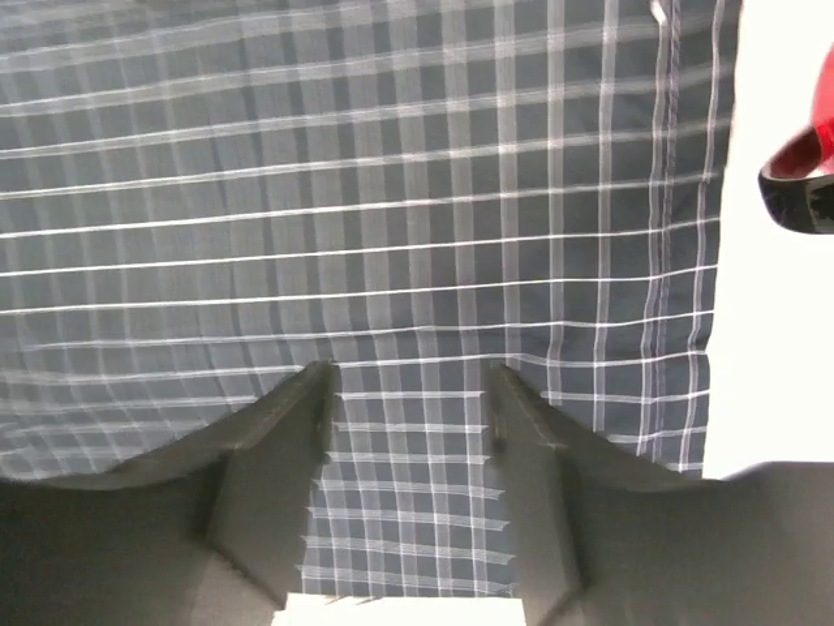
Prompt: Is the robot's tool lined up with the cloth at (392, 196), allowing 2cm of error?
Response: Yes.

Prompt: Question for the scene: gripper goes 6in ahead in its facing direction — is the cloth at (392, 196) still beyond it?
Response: No.

